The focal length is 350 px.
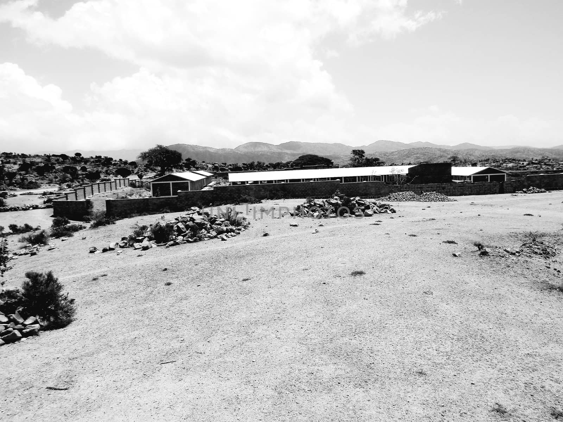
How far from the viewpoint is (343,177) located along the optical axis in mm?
46281

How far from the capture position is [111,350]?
9.32 metres

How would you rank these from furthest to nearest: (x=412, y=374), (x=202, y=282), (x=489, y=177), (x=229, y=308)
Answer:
1. (x=489, y=177)
2. (x=202, y=282)
3. (x=229, y=308)
4. (x=412, y=374)

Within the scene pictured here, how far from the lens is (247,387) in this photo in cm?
743

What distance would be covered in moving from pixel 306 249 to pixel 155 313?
8.33 m

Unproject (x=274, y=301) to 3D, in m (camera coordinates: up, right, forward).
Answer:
(-3.08, -0.24, 11.81)

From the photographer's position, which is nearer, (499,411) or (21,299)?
(499,411)

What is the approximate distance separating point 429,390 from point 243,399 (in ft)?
12.4

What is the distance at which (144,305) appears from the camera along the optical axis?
12.3 m

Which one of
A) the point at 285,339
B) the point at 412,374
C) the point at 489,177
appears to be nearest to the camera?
the point at 412,374

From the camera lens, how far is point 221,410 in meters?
6.73

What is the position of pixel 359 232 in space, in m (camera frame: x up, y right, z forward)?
(-1.27, 4.68, 20.86)

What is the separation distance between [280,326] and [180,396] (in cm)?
357

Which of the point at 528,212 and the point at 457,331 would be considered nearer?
the point at 457,331

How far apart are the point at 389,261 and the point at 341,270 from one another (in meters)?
2.28

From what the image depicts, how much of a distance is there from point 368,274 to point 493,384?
6.59 meters

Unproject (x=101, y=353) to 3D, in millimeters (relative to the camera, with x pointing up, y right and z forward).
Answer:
(-3756, -4726, 9164)

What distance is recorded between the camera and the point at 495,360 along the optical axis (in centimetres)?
804

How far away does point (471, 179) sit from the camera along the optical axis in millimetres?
47156

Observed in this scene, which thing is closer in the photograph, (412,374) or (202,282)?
(412,374)

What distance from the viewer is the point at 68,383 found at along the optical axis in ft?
25.9

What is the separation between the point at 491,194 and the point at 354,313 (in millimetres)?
37133

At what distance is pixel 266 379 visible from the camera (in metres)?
7.68
